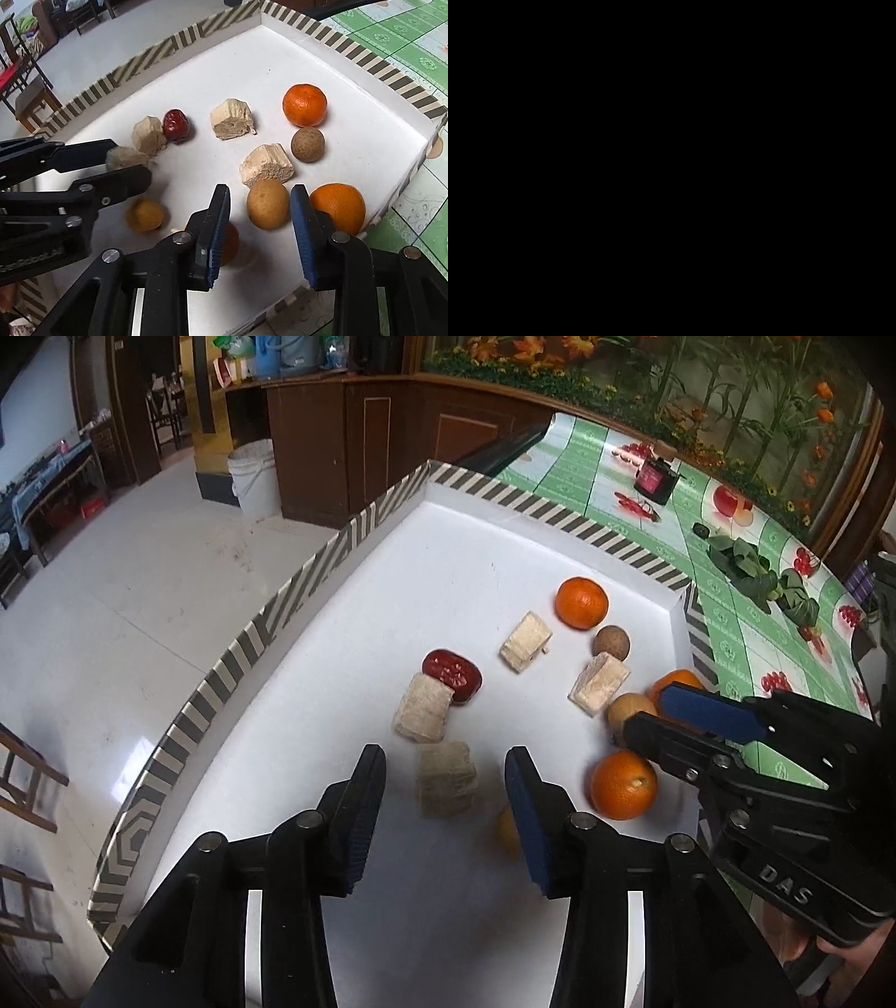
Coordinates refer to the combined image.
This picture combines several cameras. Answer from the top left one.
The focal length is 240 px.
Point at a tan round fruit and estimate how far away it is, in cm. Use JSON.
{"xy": [268, 204], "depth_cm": 12.5}
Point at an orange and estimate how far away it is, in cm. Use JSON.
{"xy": [340, 207], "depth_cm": 11.0}
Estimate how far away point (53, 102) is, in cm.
107.3
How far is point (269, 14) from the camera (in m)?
0.242
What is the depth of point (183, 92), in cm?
21.1
